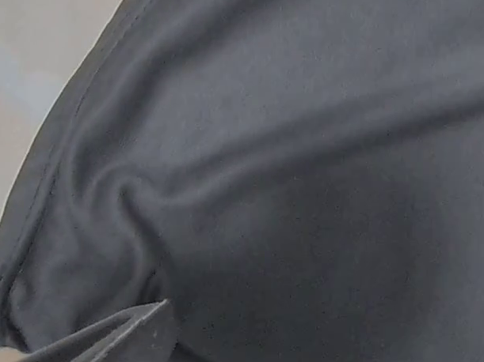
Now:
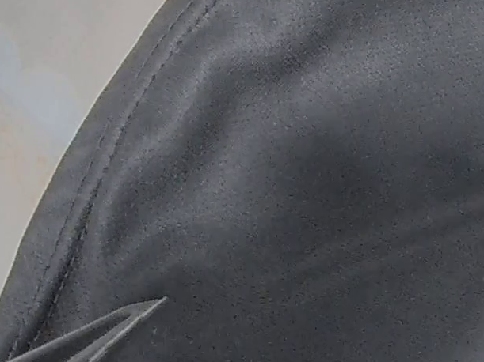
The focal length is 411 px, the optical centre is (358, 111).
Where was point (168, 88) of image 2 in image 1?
[123, 73]
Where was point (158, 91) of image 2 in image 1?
[116, 76]
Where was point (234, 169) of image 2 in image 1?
[177, 126]
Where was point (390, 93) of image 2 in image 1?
[290, 59]
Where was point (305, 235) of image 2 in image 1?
[233, 170]
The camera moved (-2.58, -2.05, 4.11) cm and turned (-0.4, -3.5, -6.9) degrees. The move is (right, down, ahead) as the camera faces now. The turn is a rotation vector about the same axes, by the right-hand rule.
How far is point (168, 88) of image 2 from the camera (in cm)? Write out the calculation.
In image 1: (123, 73)
Lens distortion: too large to triangulate
Depth ≈ 11.8 cm
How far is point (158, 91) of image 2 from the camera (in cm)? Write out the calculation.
In image 1: (116, 76)
Lens distortion: too large to triangulate
Depth ≈ 11.7 cm
